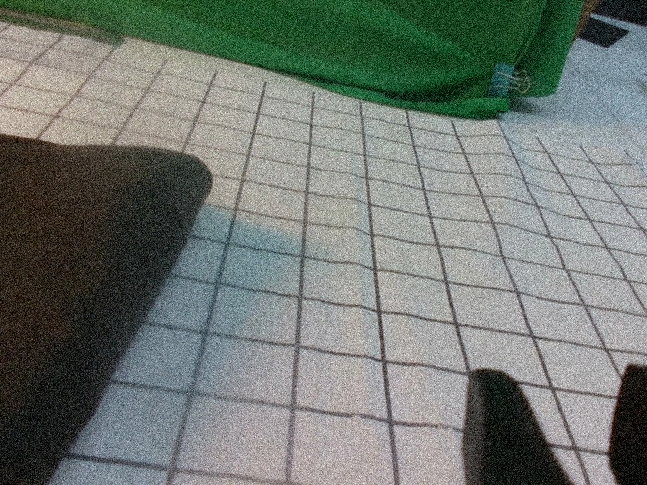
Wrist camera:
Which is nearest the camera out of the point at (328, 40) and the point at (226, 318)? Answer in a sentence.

Depth-wise, of the point at (328, 40) and the point at (226, 318), the nearer is the point at (226, 318).

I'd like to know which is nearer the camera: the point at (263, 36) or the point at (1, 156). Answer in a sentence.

In this photo, of the point at (263, 36) and the point at (1, 156), the one closer to the camera is the point at (1, 156).

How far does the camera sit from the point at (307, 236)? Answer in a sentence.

Looking through the camera, the point at (307, 236) is about 405mm away.

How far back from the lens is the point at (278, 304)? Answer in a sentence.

The range from the camera to the point at (278, 304) is 346mm.

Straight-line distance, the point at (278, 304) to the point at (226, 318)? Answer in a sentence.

Measured in 3D, the distance from the point at (278, 304) to the point at (226, 318) is 31mm.

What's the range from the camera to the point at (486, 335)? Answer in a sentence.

The estimated depth of the point at (486, 335) from the camera is 361mm.

